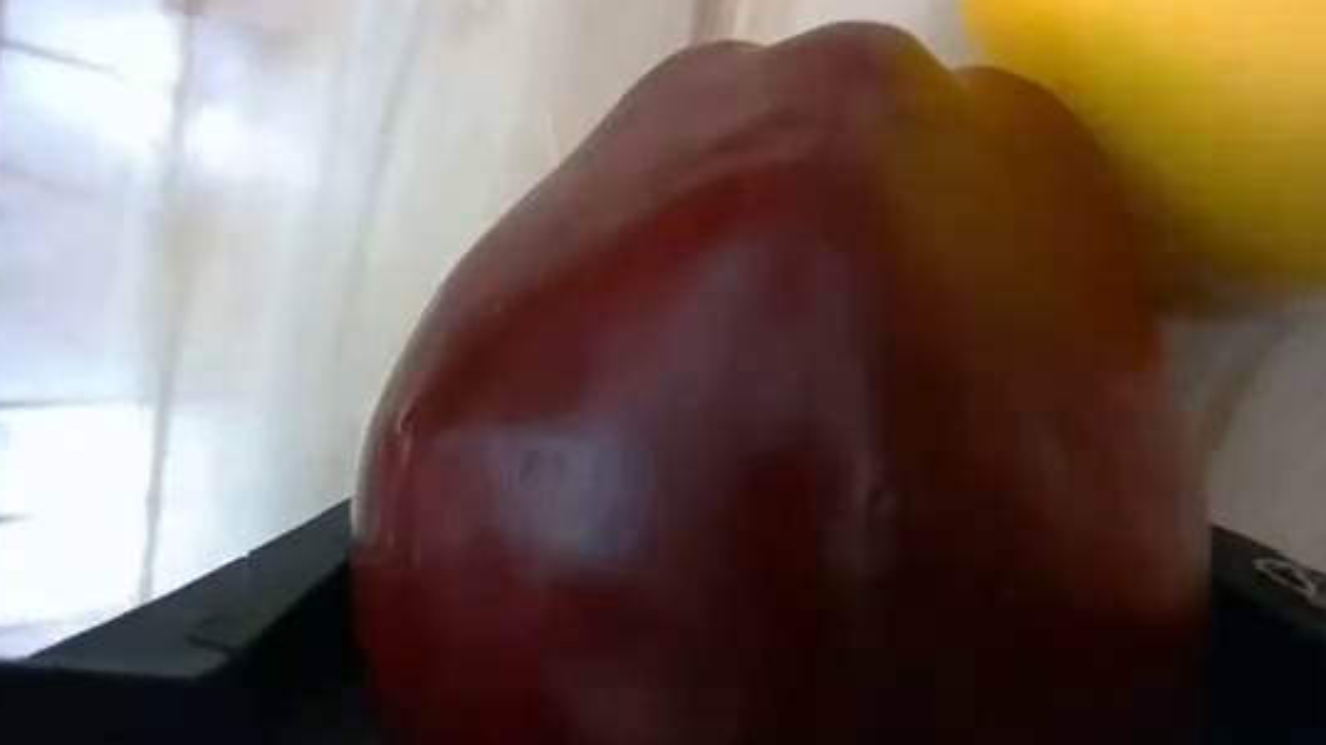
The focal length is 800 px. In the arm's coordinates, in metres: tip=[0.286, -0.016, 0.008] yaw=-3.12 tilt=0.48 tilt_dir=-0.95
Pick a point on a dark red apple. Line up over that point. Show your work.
Dark red apple: at (782, 414)
Spot straight below the gripper: (739, 489)
Offset right in the picture ≈ 0.014 m
Offset up in the picture ≈ 0.012 m
Picture right, in the arm's axes = (cos(yaw), sin(yaw)) = (cos(-3.12), sin(-3.12)) = (-1.000, -0.022)
Picture up, in the arm's axes = (-sin(yaw), cos(yaw)) = (0.022, -1.000)
Move = offset right × picture right + offset up × picture up = 0.014 × (-1.000, -0.022) + 0.012 × (0.022, -1.000) = (-0.014, -0.012) m
Goal = tip + move = (0.286, -0.016) + (-0.014, -0.012) = (0.272, -0.028) m
Length of the move = √((-0.014)² + (-0.012)²) = 0.018 m
Lined up already (within 0.02 m)? 0.018 < 0.02, so yes
